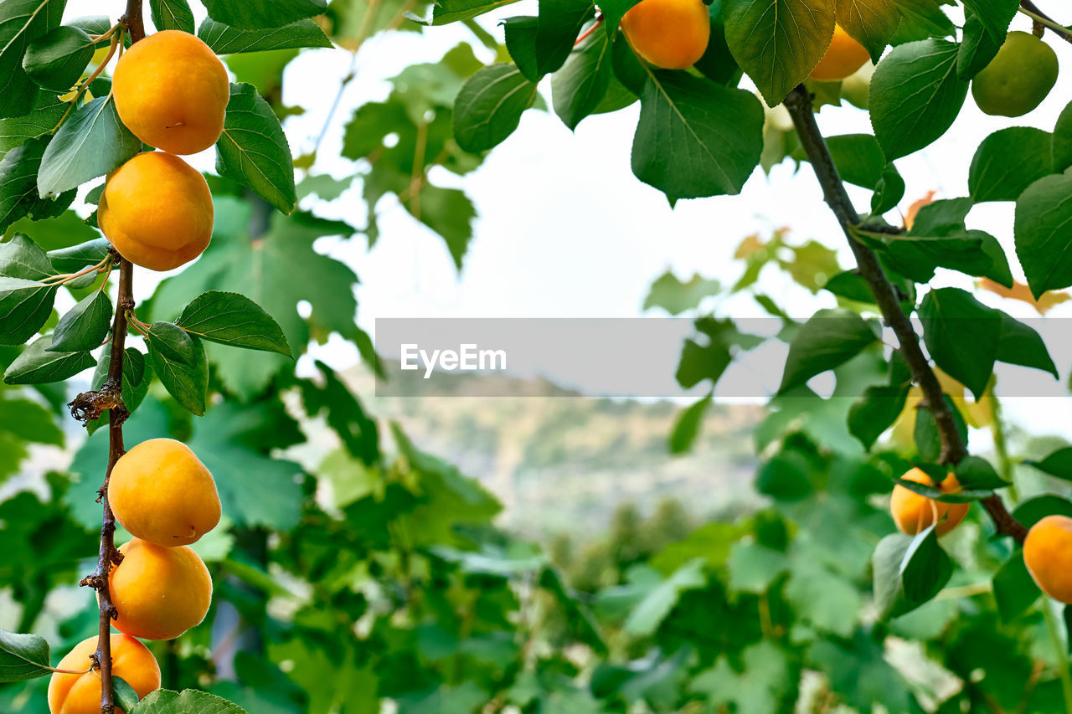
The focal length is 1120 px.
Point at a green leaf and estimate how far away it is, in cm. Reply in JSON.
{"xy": [696, 136], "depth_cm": 53.3}
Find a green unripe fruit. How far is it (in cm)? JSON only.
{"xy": [1017, 76], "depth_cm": 50.2}
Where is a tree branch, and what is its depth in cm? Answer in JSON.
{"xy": [889, 300], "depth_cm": 55.9}
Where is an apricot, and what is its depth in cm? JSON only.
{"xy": [172, 92], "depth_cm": 39.8}
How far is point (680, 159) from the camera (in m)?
0.538
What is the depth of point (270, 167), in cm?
47.1
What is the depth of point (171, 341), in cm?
45.4
